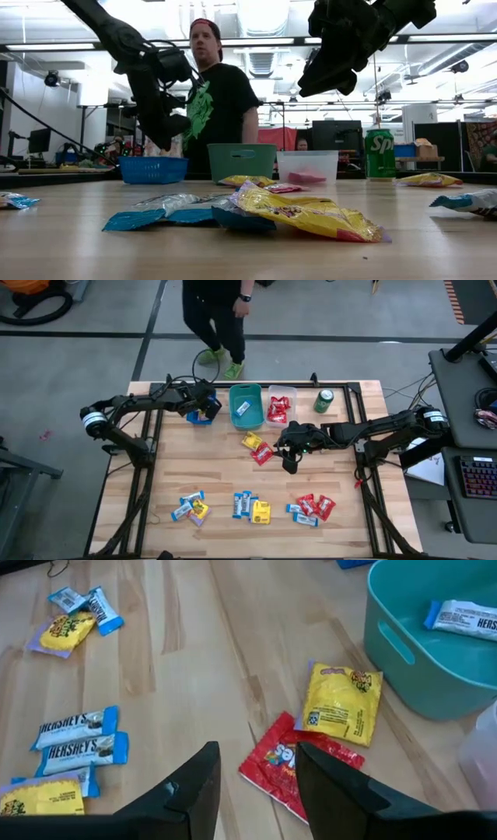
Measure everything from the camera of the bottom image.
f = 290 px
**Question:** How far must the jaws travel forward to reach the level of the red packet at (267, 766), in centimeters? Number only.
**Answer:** 12.1

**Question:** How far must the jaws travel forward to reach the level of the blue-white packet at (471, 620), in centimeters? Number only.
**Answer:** 19.0

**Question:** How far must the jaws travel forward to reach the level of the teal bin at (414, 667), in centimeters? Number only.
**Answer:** 11.5

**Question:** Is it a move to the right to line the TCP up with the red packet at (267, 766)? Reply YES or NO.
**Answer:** YES

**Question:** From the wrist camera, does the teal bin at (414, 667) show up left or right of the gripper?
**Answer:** right

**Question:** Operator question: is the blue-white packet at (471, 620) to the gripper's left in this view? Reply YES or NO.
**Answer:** NO

